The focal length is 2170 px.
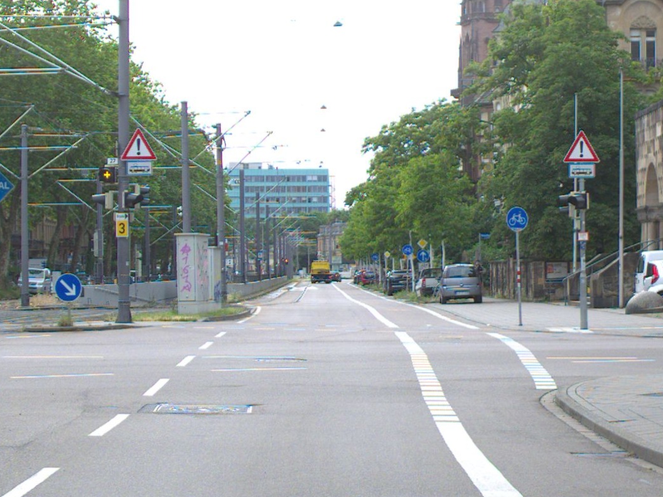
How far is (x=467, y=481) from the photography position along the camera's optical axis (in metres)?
15.2

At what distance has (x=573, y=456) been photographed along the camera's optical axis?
58.6 ft

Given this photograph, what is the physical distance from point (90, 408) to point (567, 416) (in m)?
4.88

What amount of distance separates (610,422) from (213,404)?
4.74 metres

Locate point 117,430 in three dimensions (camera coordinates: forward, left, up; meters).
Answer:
(19.43, 1.92, -1.62)

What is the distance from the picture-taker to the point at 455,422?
69.9 feet

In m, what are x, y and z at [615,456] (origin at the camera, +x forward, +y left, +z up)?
(18.16, -2.38, -1.74)

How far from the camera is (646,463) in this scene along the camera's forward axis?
17.3 m

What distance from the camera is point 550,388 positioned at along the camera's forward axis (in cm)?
2612

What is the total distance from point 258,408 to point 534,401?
3.42 meters

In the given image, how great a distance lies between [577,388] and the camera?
85.1 feet

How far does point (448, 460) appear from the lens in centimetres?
1717

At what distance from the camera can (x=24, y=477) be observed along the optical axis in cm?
1503

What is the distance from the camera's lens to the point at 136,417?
21.3m

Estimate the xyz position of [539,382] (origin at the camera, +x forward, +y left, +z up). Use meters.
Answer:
(27.32, -2.63, -1.68)
